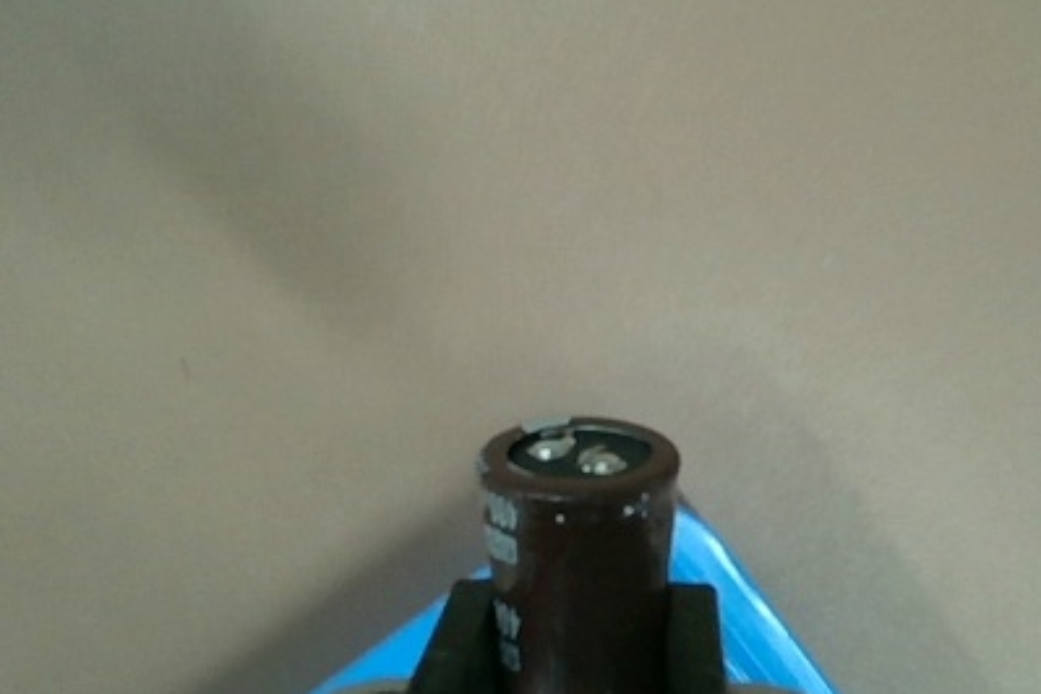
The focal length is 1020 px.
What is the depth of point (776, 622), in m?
0.300
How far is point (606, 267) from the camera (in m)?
0.306
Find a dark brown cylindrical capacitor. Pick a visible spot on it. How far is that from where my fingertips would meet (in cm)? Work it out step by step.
Where the fingertips would meet: at (581, 677), depth ≈ 16.4 cm
Dark brown cylindrical capacitor: at (580, 491), depth ≈ 13.5 cm
Forward = object depth − fingertip depth = 13.5 − 16.4 = -2.9 cm
Right of the fingertips ≈ 0.2 cm
Down from the fingertips ≈ -3.6 cm
Total distance = √(forward² + right² + down²) = √((-2.9)² + 0.2² + (-3.6)²) = 4.6 cm
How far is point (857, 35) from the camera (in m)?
0.305
